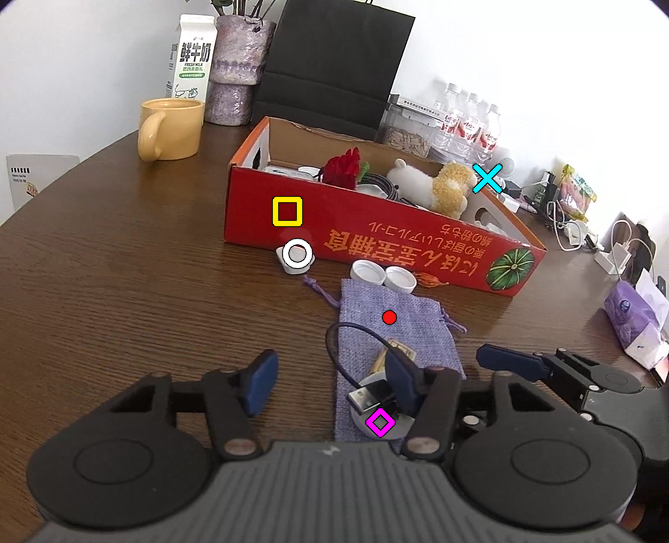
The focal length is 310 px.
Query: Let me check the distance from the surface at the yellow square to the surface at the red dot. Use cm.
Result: 11.2
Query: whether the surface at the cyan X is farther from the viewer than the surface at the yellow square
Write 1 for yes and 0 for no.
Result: 1
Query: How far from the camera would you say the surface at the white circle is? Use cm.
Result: 25.0
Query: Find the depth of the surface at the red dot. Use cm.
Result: 22.9
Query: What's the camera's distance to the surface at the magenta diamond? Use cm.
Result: 15.0
